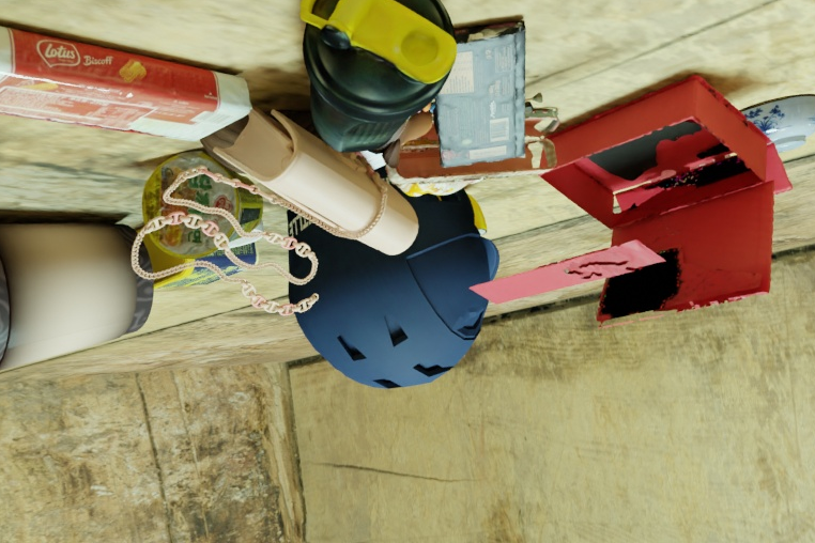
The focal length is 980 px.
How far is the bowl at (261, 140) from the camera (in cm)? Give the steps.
Endpoints: (201, 140), (323, 146)
Physical span ≈ 11.2 cm
Span in pixels = √((323 − 201)² + (146 − 140)²) = 122 px
Depth = focal length × physical span / span in pixels = 980 × 11.2 / 122 = 90.0 cm
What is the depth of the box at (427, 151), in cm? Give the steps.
Endpoints: (389, 170), (552, 142)
Physical span ≈ 16.2 cm
Span in pixels = √((552 − 389)² + (170 − 142)²) = 165 px
Depth = focal length × physical span / span in pixels = 980 × 16.2 / 165 = 96.2 cm
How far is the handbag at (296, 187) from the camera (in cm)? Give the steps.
Endpoints: (209, 135), (397, 254)
Physical span ≈ 18.9 cm
Span in pixels = √((397 − 209)² + (254 − 135)²) = 222 px
Depth = focal length × physical span / span in pixels = 980 × 18.9 / 222 = 83.4 cm
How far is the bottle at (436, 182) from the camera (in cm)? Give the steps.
Endpoints: (388, 177), (485, 177)
Physical span ≈ 9.9 cm
Span in pixels = 485 − 388 = 97 px
Depth = focal length × physical span / span in pixels = 980 × 9.9 / 97 = 100.0 cm
